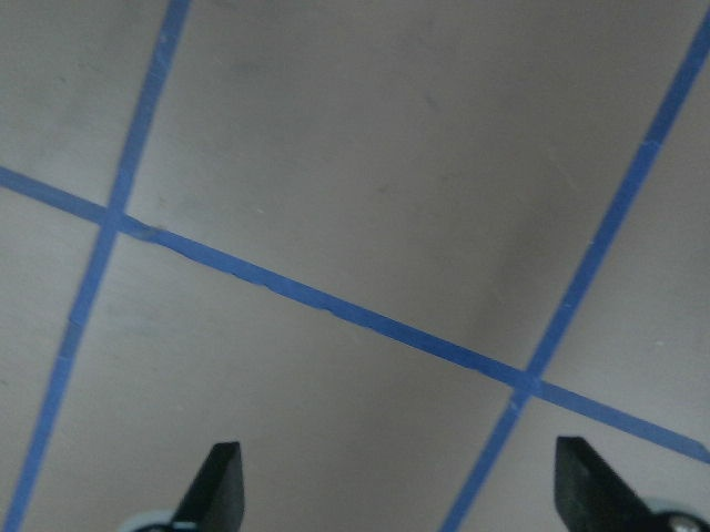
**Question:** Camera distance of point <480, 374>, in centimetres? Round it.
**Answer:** 28 centimetres

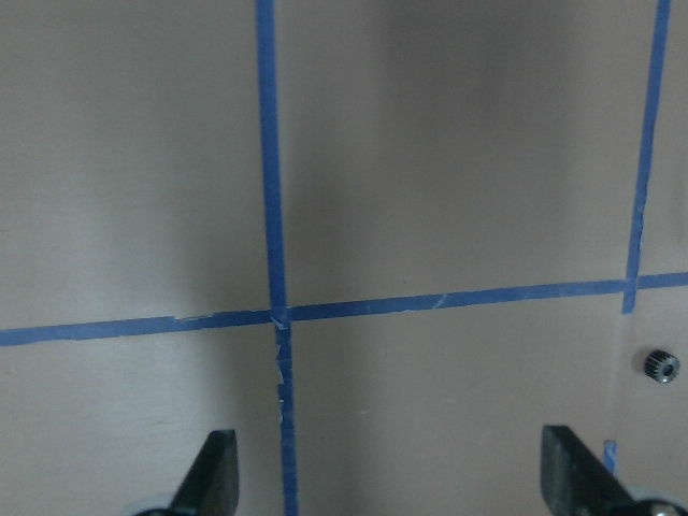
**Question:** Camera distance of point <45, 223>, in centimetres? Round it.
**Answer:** 28 centimetres

